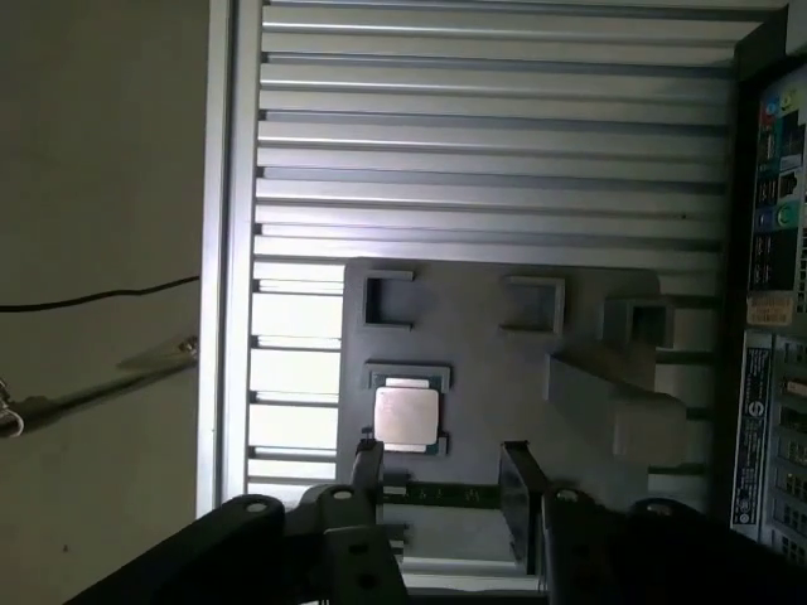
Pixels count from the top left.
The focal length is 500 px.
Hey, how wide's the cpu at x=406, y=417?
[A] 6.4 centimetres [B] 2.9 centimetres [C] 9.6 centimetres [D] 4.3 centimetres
D
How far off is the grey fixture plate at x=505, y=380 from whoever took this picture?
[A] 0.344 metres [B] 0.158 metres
A
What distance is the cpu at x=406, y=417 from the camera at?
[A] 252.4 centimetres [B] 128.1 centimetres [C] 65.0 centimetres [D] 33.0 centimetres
D
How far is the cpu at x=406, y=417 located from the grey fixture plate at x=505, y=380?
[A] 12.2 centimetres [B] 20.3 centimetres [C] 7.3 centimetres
C
